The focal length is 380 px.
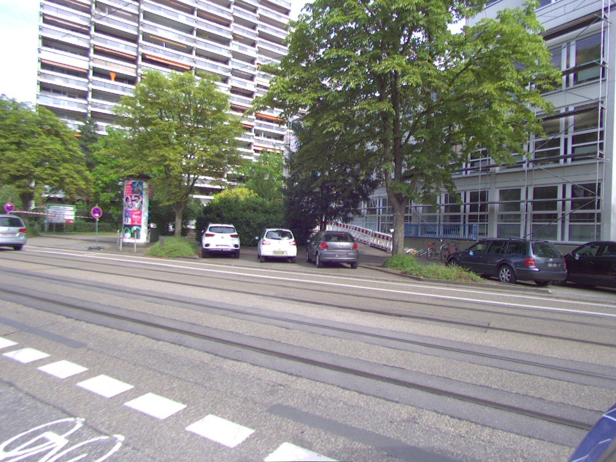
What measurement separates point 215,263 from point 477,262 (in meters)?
10.3

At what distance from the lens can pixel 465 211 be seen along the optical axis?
27680 millimetres

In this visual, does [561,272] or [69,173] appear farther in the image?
[69,173]

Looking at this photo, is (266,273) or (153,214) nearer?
(266,273)

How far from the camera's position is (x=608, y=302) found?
369 inches

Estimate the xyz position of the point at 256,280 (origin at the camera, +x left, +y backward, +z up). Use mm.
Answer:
(1484, -11111, -1369)

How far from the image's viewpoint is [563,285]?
505 inches

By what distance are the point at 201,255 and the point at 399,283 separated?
1185 centimetres

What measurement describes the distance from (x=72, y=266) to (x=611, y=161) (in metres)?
22.4

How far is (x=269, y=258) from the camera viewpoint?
16659mm

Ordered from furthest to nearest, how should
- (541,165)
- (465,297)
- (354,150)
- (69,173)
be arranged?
(69,173)
(541,165)
(354,150)
(465,297)

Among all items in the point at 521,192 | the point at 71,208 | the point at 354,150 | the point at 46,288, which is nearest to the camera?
the point at 46,288

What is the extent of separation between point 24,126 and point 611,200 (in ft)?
131

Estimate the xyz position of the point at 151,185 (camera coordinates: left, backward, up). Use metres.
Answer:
(9.59, -23.45, 2.67)

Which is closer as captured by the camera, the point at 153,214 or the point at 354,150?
the point at 354,150

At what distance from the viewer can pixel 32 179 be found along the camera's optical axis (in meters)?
29.1

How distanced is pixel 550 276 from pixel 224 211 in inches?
791

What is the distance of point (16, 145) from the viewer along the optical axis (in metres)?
31.7

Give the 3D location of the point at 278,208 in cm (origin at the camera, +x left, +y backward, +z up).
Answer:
(207, -2708, 158)

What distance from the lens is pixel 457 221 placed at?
23.9m

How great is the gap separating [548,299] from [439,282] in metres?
3.01

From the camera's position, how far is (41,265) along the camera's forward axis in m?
12.6

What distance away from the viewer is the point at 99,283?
30.1ft
